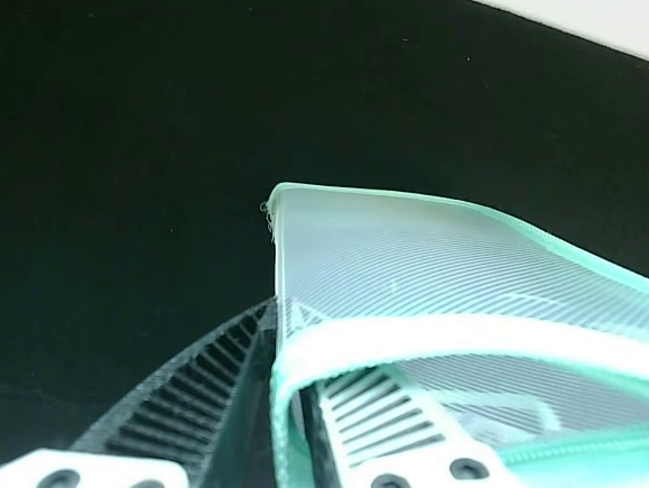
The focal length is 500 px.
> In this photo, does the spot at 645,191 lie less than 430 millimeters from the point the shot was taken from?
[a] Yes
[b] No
[a]
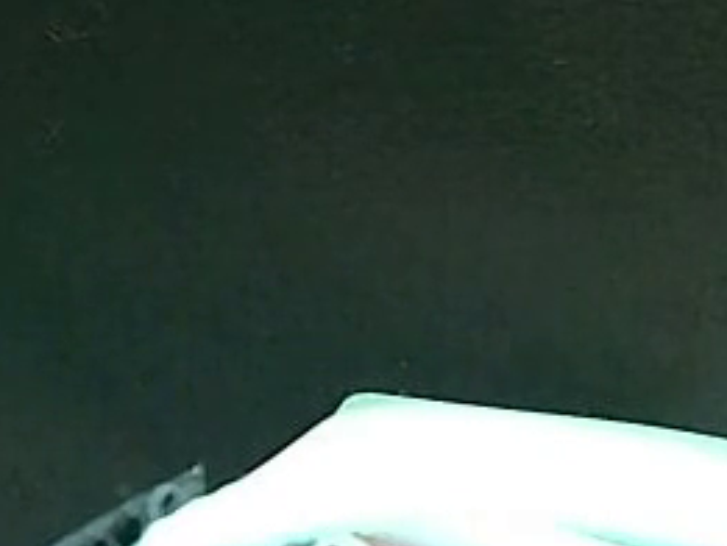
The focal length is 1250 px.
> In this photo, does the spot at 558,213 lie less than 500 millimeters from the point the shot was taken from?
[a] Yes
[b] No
[a]
